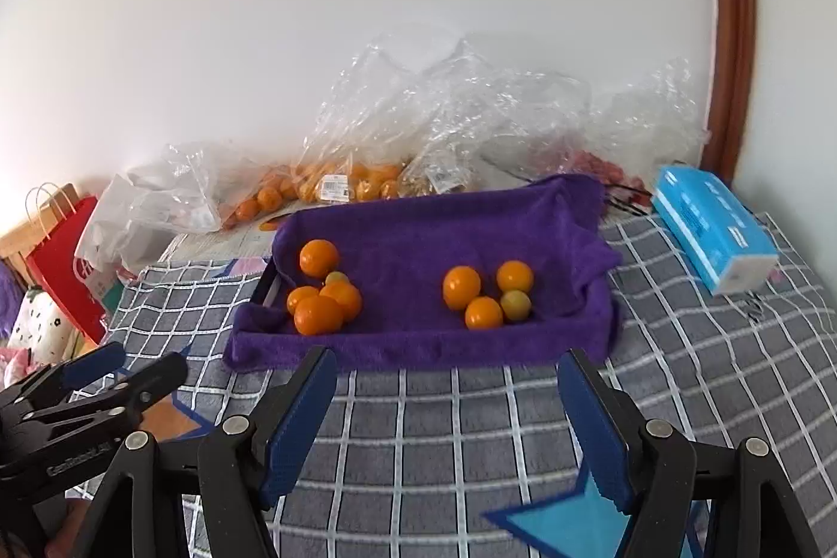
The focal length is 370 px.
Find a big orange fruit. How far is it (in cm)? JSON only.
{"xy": [462, 282], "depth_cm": 31.5}
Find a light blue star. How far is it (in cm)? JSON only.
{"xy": [578, 528], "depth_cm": 17.5}
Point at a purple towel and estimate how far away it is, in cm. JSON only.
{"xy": [398, 249], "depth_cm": 41.1}
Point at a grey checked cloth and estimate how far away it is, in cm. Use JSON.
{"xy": [381, 534], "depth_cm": 18.6}
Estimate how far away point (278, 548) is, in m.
0.173
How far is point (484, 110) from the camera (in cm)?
40.9
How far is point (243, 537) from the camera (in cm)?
4.2
